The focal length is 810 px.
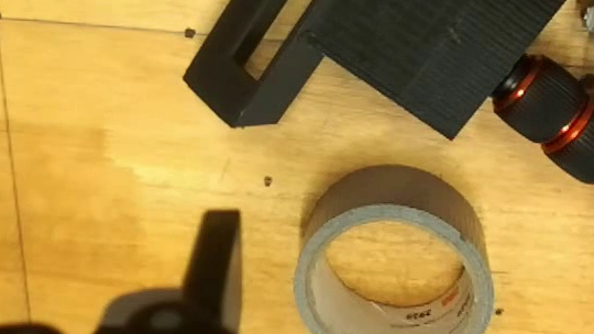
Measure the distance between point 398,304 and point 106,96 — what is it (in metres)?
0.196

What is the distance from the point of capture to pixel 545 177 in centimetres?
40.8

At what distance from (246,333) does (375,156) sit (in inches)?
5.34

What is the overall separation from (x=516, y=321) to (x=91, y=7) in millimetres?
281

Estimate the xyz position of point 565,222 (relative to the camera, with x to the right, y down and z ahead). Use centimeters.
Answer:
(13.9, 2.9, 41.6)

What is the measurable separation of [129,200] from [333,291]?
124 millimetres

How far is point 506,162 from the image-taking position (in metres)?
0.408

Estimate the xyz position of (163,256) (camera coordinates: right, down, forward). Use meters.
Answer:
(-0.076, 0.051, 0.463)

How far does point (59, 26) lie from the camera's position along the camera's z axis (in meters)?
0.418

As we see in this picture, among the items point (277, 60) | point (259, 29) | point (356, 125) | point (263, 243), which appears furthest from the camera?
point (263, 243)

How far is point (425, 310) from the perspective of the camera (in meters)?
0.442

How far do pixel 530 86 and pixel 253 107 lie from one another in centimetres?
12.3

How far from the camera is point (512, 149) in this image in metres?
0.405

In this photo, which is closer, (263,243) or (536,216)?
(536,216)

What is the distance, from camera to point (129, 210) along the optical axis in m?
0.454

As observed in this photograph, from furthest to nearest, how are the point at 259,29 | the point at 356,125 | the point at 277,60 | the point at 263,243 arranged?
the point at 263,243 > the point at 356,125 > the point at 259,29 > the point at 277,60

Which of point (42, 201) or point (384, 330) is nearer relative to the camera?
point (384, 330)

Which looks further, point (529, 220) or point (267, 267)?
point (267, 267)

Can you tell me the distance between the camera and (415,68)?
353 millimetres

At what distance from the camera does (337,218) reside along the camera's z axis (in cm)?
38.2

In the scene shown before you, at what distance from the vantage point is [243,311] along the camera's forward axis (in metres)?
0.469

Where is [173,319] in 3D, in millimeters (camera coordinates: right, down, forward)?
(-17, 21, 115)

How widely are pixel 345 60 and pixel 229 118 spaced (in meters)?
0.060
